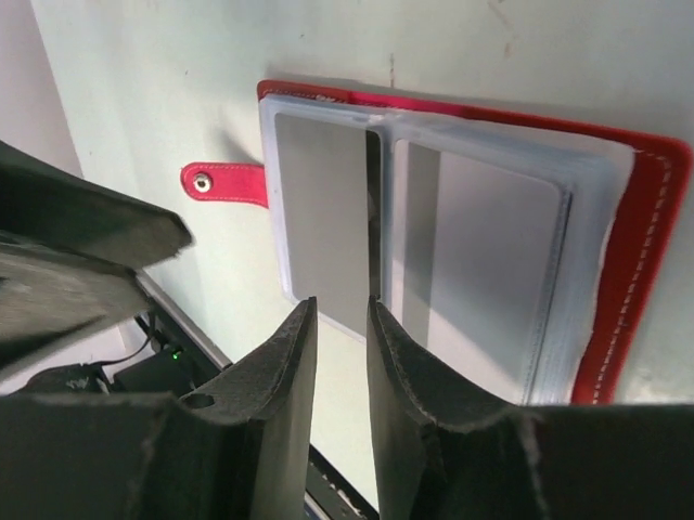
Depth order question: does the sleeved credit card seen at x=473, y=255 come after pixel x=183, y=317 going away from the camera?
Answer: no
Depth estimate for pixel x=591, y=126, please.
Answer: approximately 0.107 m
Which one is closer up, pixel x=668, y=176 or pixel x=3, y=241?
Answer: pixel x=668, y=176
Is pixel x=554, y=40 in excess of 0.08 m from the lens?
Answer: yes
